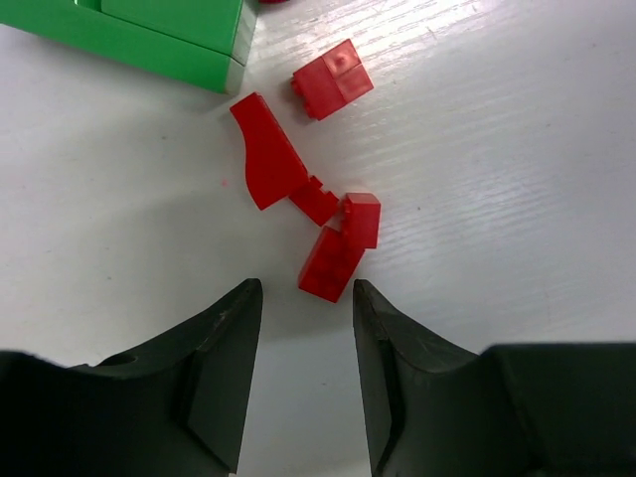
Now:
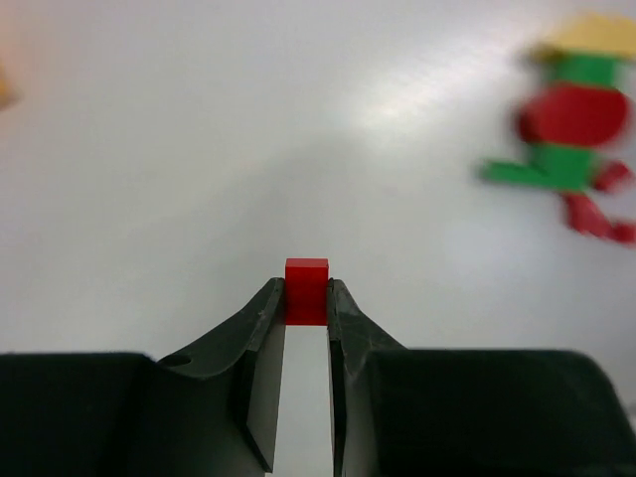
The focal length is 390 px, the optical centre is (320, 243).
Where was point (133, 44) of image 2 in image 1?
out of view
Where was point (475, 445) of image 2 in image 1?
on the gripper
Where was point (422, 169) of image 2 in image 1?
out of view
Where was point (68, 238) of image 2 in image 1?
out of view
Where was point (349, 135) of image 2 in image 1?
out of view
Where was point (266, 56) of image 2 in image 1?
out of view
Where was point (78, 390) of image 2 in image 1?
on the gripper
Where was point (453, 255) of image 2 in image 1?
[5, 215]
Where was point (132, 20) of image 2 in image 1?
out of view
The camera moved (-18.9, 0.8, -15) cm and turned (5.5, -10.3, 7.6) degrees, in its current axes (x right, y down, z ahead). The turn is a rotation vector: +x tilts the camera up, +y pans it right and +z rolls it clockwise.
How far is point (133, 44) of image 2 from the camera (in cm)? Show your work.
Same point in image 1: out of view, so can't triangulate
Estimated depth ≈ 28.0 cm
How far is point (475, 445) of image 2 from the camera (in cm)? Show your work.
Same point in image 1: it moves with the camera, so can't triangulate
Estimated depth ≈ 2.9 cm
